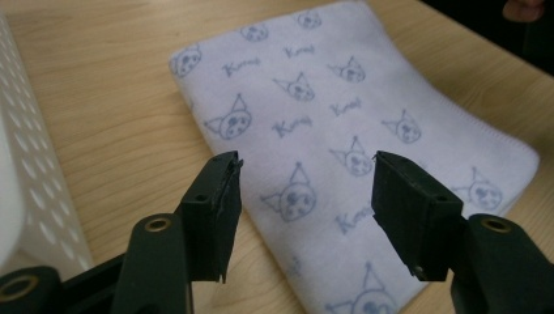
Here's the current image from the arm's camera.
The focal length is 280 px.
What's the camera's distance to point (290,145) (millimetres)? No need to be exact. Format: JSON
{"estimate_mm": 156}
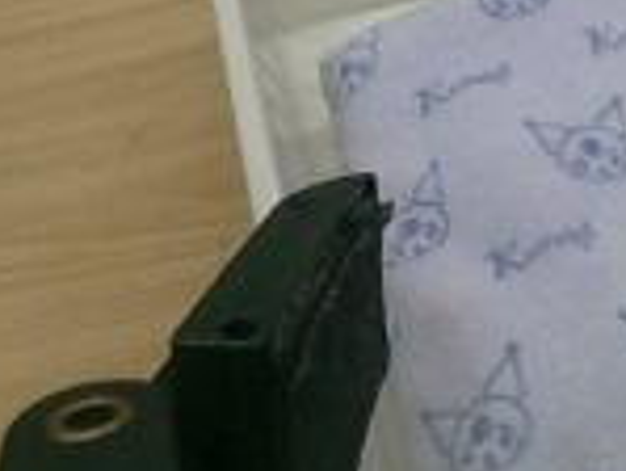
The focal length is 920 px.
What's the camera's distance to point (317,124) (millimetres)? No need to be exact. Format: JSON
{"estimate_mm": 303}
